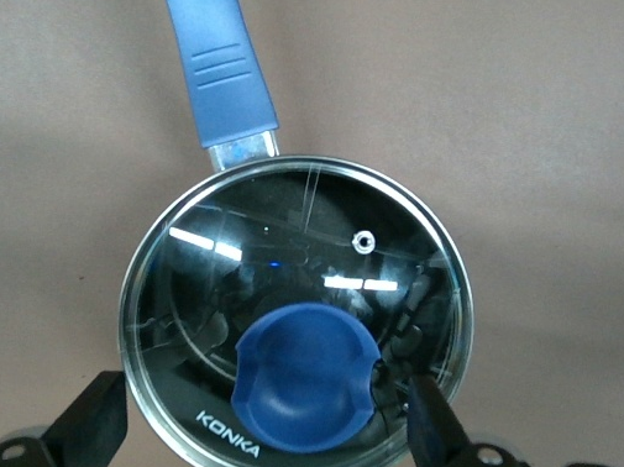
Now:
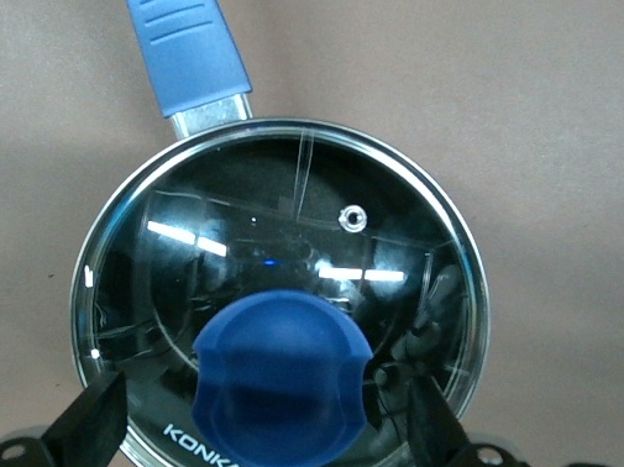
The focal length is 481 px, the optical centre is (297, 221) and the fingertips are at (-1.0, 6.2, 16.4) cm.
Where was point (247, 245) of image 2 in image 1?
[272, 259]
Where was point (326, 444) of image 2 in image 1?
[337, 430]
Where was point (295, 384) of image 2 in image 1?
[316, 380]
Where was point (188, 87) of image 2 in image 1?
[225, 124]
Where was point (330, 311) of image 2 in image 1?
[347, 320]
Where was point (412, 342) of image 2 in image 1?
[396, 344]
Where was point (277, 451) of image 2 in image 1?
[297, 435]
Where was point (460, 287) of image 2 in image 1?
[450, 302]
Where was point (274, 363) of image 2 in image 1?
[299, 363]
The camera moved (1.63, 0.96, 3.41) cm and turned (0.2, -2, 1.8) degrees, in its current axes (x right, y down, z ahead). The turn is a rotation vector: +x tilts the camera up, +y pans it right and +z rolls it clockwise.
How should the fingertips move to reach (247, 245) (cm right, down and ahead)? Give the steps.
Same point in image 1: (272, 259)
Lens distortion: small
Without the rotation = (272, 259) rotated by (-0.2, 2, -1.8) degrees = (290, 261)
Parallax in x = 290 - 247 = 43 px
Pixels from centre = 290 - 297 = -7 px
Depth = (focal length * move right - pixels from centre * move ahead) / parallax = (481 * 1.63 - (-7) * 3.41) / 43 = (784.03 - (-23.87)) / 43 = 807.9 / 43 = 18.8 cm
Right of the camera = (x - centre x) * depth / focal length = (247 - 297) * 18.8 / 481 = -2.0 cm
Down from the camera = (y - centre y) * depth / focal length = (245 - 221) * 18.8 / 481 = 0.9 cm
Offset = (right, down, depth) - fingertips = (-2.0, 0.9, 18.8) - (-1.0, 6.2, 16.4) = (-1.0, -5.3, 2.4) cm
Would closing now pinch that exact spot? no
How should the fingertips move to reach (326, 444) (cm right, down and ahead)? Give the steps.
Same point in image 1: (337, 430)
Lens distortion: small
Without the rotation = (337, 430) rotated by (-0.2, 2, -1.8) degrees = (361, 431)
Parallax in x = 361 - 326 = 35 px
Pixels from centre = 361 - 297 = 64 px
Depth = (focal length * move right - pixels from centre * move ahead) / parallax = (481 * 1.63 - 64 * 3.41) / 35 = (784.03 - 218.24) / 35 = 565.79 / 35 = 16.2 cm
Right of the camera = (x - centre x) * depth / focal length = (326 - 297) * 16.2 / 481 = 1.0 cm
Down from the camera = (y - centre y) * depth / focal length = (444 - 221) * 16.2 / 481 = 7.5 cm
Offset = (right, down, depth) - fingertips = (1.0, 7.5, 16.2) - (-1.0, 6.2, 16.4) = (2.0, 1.3, -0.2) cm
Would closing now pinch that exact spot? maybe
